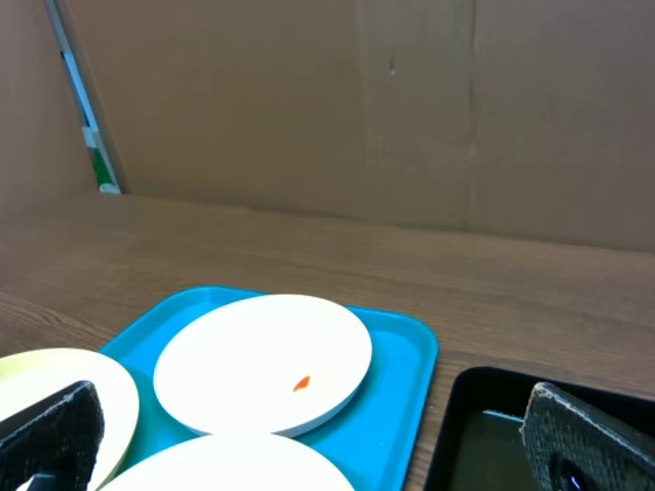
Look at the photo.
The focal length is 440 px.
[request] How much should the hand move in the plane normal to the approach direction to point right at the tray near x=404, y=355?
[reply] right: 81 millimetres, down: 182 millimetres
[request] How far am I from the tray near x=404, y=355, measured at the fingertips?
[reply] 316 millimetres
